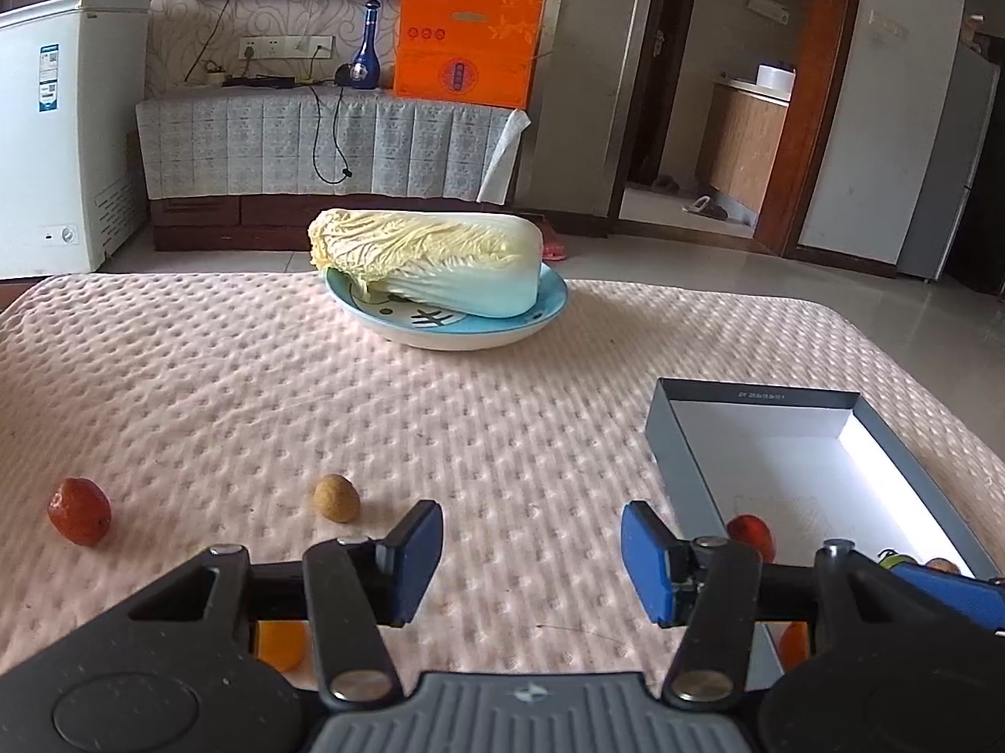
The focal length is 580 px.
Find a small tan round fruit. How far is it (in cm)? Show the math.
Pixel: (334, 496)
Endpoints: (320, 479), (353, 520)
Size in the image = sqrt((353 - 320)**2 + (520 - 479)**2) = 53 px
Real size ~ 2.5 cm
Distance = focal length * real size / size in the image = 580 * 2.5 / 53 = 27.4 cm
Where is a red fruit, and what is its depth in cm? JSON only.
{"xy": [77, 510], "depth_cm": 20.7}
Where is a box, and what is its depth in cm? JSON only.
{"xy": [815, 465], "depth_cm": 36.7}
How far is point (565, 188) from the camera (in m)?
2.148
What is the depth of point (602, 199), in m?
2.212
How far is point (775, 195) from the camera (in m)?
2.547
